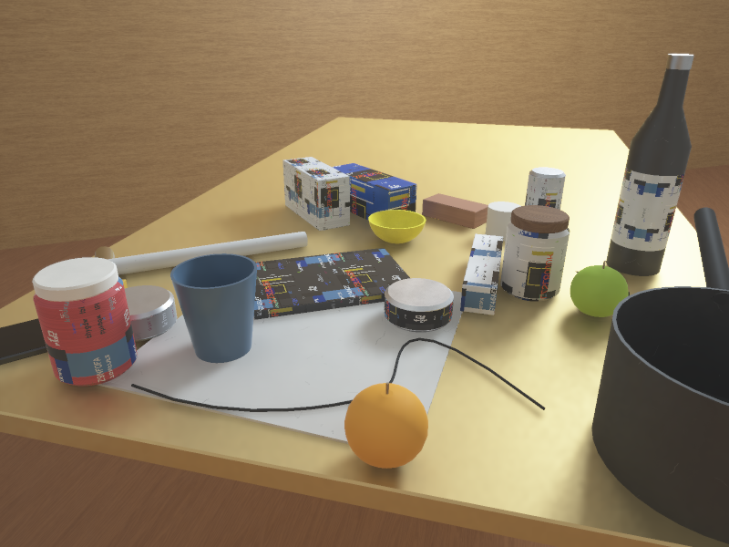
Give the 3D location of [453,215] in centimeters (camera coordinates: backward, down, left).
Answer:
(-101.0, -10.5, -16.2)

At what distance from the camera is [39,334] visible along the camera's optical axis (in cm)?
64.4

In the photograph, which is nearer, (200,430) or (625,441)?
(625,441)

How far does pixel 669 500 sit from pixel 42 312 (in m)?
0.562

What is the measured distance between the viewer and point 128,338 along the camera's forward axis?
1.897ft

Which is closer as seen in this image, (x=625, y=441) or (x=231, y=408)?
(x=625, y=441)

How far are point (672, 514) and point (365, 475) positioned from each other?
0.236 metres

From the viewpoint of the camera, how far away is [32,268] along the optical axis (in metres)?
2.533

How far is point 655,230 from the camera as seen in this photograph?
2.577 ft

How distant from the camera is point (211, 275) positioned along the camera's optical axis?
63.2cm

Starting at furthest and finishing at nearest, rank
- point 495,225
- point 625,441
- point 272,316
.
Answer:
point 495,225 > point 272,316 > point 625,441

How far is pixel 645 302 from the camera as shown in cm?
52.0

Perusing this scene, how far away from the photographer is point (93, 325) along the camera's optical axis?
1.759 ft

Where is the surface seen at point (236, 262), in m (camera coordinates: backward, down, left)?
(-0.627, -0.013, 0.145)

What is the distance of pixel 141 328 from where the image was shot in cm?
63.2

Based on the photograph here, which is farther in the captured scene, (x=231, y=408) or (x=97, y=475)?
(x=97, y=475)

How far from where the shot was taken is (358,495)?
1.505 ft

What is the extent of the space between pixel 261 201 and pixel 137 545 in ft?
2.631

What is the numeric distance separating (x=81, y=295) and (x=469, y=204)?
68.9cm

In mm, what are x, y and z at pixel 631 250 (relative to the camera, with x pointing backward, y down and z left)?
(-807, -34, -388)

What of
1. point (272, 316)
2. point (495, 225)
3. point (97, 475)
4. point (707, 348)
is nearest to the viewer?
point (707, 348)

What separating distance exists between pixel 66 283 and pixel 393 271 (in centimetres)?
42.0

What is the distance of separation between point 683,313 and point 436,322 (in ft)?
0.836
